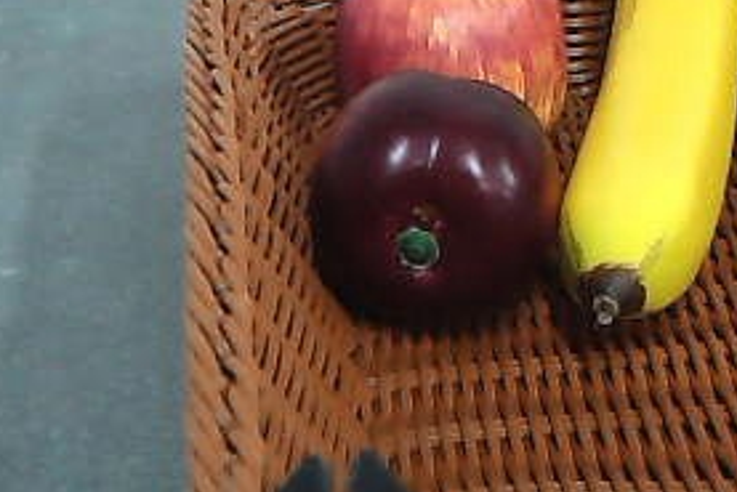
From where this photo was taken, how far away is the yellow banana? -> It's 297 millimetres away.
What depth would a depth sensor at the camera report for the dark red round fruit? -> Roughly 288 millimetres.
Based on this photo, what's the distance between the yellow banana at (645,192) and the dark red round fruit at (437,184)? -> Straight line: 53 millimetres.
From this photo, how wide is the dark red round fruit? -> Best guess: 61 millimetres.
